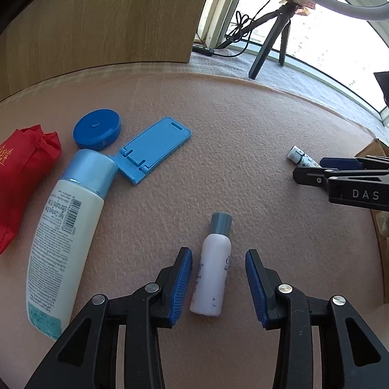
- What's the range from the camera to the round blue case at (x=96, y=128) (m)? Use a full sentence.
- The camera is separated from the round blue case at (x=96, y=128) by 0.133 m.
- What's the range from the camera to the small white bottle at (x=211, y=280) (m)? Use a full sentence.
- The camera is separated from the small white bottle at (x=211, y=280) by 0.110 m.
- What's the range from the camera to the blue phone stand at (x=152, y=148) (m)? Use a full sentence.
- The camera is separated from the blue phone stand at (x=152, y=148) by 0.149 m.
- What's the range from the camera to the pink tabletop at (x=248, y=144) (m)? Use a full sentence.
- The camera is separated from the pink tabletop at (x=248, y=144) by 0.189 m.
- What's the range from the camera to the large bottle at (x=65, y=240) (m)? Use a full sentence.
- The camera is separated from the large bottle at (x=65, y=240) by 0.083 m.
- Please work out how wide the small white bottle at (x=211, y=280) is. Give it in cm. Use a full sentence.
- The physical width of the small white bottle at (x=211, y=280) comes out to 2.0 cm.
